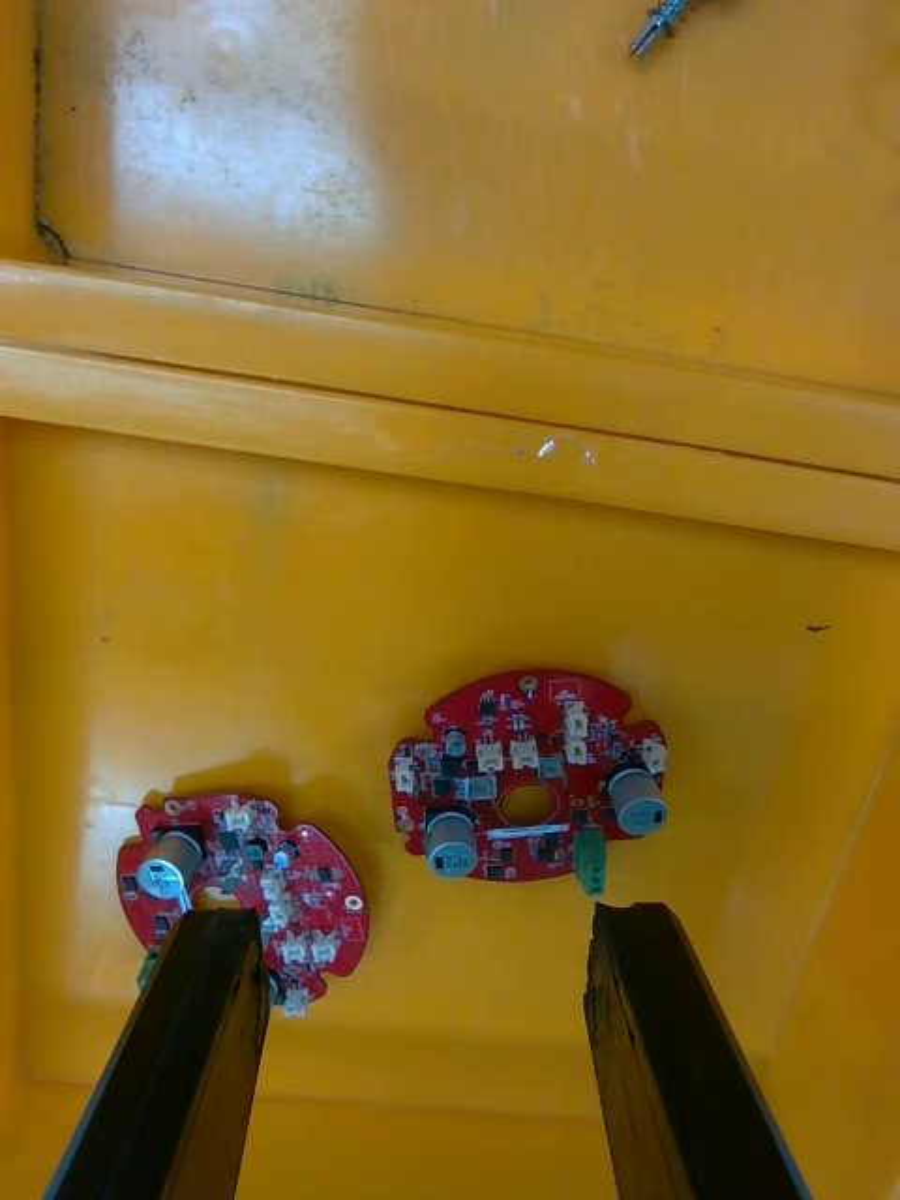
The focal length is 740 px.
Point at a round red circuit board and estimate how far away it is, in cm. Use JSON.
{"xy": [477, 752], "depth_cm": 23.6}
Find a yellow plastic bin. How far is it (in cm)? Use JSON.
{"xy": [295, 389], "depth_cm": 15.4}
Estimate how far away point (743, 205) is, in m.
0.204
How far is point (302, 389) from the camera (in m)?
0.154
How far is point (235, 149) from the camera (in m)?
0.197
